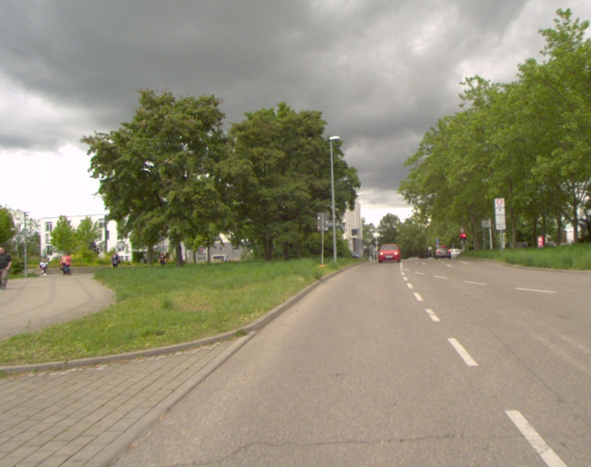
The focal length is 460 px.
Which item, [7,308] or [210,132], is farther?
[210,132]

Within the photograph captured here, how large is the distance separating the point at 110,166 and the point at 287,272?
11423 millimetres

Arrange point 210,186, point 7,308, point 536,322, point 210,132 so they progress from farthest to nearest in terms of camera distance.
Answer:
1. point 210,132
2. point 210,186
3. point 7,308
4. point 536,322

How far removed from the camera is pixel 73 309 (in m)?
13.0

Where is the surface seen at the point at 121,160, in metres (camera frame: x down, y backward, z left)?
(-3.37, -22.98, 7.79)

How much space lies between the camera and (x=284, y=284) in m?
14.8

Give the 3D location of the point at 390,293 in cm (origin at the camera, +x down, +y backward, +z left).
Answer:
(179, -1343, -291)

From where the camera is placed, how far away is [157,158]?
23439 mm

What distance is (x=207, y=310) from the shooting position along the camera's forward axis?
36.4 ft

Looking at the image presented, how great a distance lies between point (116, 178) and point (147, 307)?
1590 centimetres

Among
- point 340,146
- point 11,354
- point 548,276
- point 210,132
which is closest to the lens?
point 11,354

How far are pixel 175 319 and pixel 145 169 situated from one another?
19564 mm

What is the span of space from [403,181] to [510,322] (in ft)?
158

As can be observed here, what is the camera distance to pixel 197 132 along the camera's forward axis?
2435 centimetres

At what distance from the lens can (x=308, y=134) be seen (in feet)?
104

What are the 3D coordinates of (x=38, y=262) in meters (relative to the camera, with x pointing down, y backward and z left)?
(2.24, -38.68, 19.07)

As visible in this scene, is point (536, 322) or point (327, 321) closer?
point (536, 322)

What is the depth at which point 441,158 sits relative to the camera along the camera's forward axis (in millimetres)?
40784

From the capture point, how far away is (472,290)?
13.3m

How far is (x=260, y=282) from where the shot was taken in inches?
653

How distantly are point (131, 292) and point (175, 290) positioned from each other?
1656 mm

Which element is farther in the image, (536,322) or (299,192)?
(299,192)

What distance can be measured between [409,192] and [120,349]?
5066 centimetres
